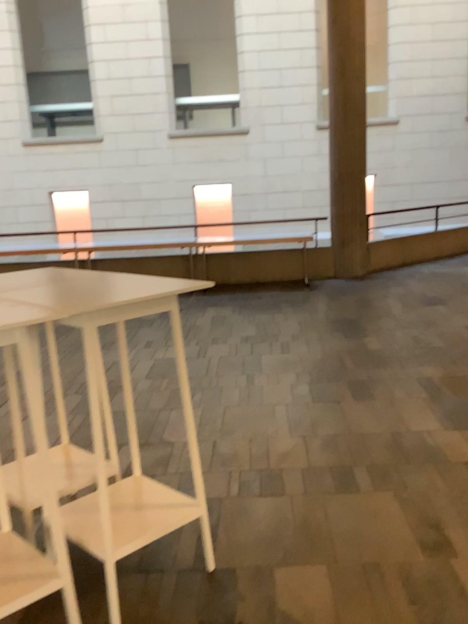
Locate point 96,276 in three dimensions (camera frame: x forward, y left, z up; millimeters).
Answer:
(2586, 543, 139)

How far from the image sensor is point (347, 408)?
14.5ft

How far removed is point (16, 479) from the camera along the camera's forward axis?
2.88 meters

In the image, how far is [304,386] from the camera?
4915mm

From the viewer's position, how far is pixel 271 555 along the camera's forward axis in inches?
106

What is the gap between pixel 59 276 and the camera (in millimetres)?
2521

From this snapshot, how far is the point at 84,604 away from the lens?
2453mm

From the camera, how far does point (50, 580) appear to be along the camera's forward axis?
84.1 inches

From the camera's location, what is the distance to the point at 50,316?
219cm

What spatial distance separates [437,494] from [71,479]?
1.75 m

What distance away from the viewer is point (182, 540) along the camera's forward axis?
2.81 meters

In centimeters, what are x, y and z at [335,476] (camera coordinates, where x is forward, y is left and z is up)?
(343, -54, -87)

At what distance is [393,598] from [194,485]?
0.86 m

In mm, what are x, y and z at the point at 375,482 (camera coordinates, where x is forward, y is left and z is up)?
(3326, -733, -880)
